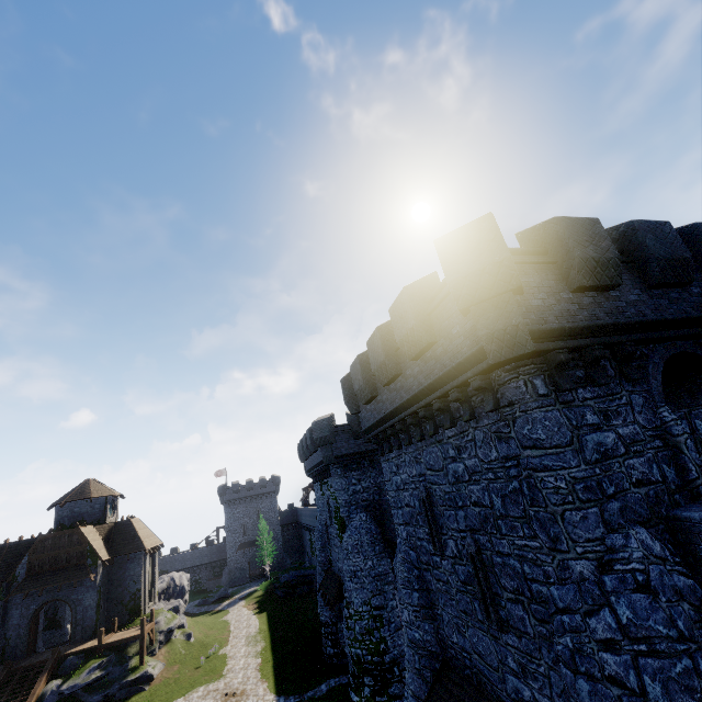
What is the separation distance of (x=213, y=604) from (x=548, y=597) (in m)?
58.6

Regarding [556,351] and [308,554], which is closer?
[556,351]

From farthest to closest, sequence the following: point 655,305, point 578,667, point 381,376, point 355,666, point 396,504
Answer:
point 355,666 > point 396,504 > point 381,376 > point 655,305 > point 578,667

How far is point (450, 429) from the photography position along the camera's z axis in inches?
397

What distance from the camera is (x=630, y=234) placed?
911 cm

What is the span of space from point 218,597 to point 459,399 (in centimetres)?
5983

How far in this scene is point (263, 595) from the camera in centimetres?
5081

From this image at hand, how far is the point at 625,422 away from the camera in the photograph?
7578mm

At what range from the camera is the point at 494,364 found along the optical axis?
24.4 feet

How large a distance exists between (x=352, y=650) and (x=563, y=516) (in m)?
20.7

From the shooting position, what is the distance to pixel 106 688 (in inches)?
1015

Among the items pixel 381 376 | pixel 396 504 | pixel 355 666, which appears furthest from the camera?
pixel 355 666

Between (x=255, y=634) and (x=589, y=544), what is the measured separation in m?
41.0

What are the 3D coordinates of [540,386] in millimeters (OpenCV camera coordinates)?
(3988, 751, 7398)

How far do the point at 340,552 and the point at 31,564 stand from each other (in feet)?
93.1

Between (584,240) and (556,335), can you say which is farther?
(584,240)

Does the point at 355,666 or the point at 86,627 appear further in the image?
the point at 86,627

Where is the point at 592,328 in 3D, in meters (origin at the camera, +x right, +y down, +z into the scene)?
(5.36, -0.50, 7.78)

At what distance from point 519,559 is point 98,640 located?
119ft

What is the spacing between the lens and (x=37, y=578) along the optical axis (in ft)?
99.5

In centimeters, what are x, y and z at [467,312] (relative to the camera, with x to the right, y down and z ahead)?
(265, -88, 795)

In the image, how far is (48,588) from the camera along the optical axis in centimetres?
3045

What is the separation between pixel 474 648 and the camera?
9836mm
